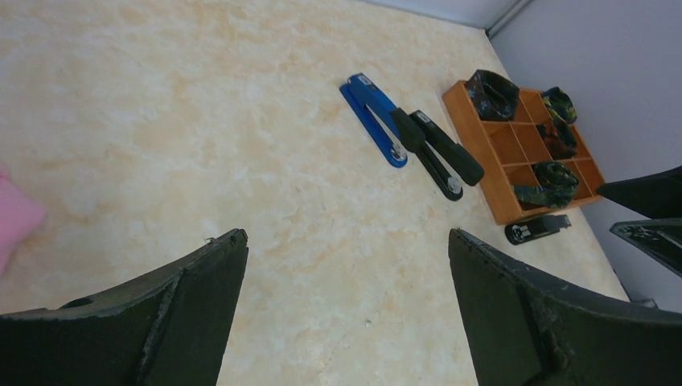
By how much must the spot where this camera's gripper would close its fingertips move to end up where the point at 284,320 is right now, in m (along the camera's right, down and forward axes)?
(-0.063, 0.110, 0.203)

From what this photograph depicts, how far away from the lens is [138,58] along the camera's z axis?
0.39 meters

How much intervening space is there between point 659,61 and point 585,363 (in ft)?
2.83

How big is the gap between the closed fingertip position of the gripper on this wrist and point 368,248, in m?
0.29

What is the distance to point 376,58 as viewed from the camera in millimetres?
608

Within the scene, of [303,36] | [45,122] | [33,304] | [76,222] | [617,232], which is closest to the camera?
[33,304]

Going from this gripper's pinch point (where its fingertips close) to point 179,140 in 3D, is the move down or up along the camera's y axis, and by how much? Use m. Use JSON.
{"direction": "up", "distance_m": 0.077}

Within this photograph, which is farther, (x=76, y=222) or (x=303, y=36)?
(x=303, y=36)

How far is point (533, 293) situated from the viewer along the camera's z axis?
8.2 cm

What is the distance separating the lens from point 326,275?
39.5cm

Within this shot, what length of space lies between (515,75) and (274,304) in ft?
2.79

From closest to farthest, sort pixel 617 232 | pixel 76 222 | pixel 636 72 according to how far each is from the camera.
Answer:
pixel 76 222 → pixel 617 232 → pixel 636 72

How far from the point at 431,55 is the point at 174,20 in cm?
47.4

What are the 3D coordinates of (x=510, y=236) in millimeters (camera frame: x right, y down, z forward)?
(272, 71, 575)

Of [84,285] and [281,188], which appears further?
[281,188]

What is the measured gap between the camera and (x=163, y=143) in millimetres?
367

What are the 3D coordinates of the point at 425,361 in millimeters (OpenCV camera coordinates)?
(94, 200, 411)

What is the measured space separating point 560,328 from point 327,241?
0.35 meters

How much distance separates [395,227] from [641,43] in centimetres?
65.2

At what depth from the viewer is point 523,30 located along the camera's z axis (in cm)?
86.0

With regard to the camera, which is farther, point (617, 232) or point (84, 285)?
point (617, 232)

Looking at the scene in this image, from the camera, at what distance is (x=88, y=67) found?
1.186 ft

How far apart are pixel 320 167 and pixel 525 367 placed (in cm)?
38.4

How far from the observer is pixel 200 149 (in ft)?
1.26

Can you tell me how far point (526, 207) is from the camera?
597 mm

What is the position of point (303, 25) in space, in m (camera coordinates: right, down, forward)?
(-0.069, -0.267, 0.550)

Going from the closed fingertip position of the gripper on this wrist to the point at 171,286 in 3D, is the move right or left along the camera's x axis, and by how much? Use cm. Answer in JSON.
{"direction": "left", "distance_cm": 4.4}
